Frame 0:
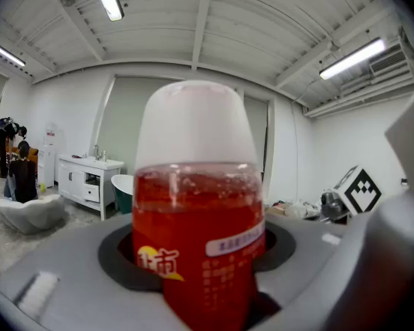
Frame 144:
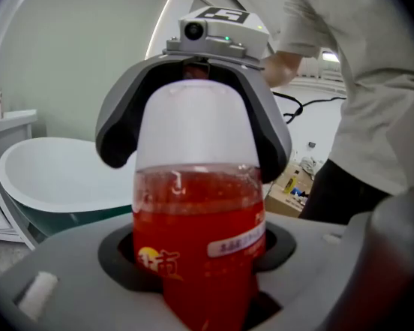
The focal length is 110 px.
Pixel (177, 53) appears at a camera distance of 7 cm.
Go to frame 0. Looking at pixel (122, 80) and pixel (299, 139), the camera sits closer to pixel (122, 80).
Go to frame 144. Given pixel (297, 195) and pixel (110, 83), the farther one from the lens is pixel (297, 195).
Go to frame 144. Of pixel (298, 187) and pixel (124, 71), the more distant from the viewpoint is pixel (298, 187).
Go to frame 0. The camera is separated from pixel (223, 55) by 141 cm.
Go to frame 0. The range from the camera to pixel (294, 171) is 215 cm.
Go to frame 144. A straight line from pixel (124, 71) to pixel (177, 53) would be 104 cm long.
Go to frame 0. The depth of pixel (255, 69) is 161 cm.
